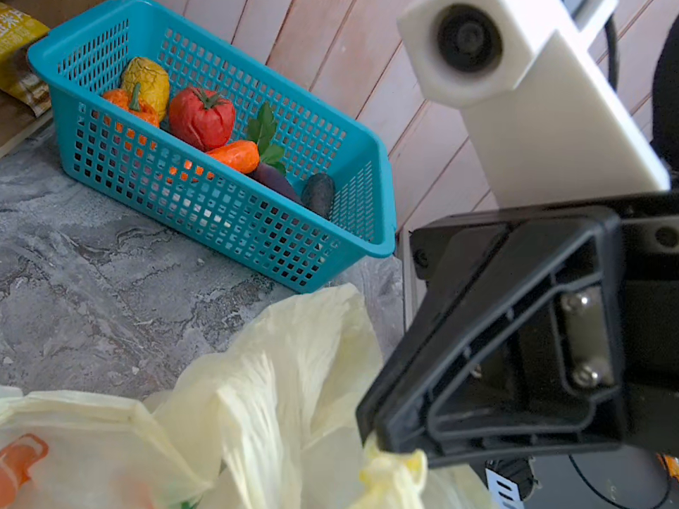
> Where along the depth axis is the spot at pixel column 669, row 489, counting from the camera? I need it in millimeters. Tell me briefly.
Close to 635 millimeters.
> Find the distance between the spot at pixel column 608, row 228 and the camera. I need it in millimeters. Tell me briefly.
Roughly 142 millimeters.
> Distance of the spot at pixel column 39, row 366 from the lens? I need it in millimeters. Tell me briefly.
Roughly 301 millimeters.
> Tell me the distance from the viewpoint to the spot at pixel column 72, row 270. I need it in millimeters. Tell me briefly.
About 368 millimeters from the camera.
> please estimate depth for the spot at pixel column 430, row 22
I need it in millimeters. Answer in a sentence.
It's 143 millimeters away.
> For this image, determine the depth of the spot at pixel column 596, row 20. I need it in millimeters. Answer in a sentence.
The depth is 146 millimeters.
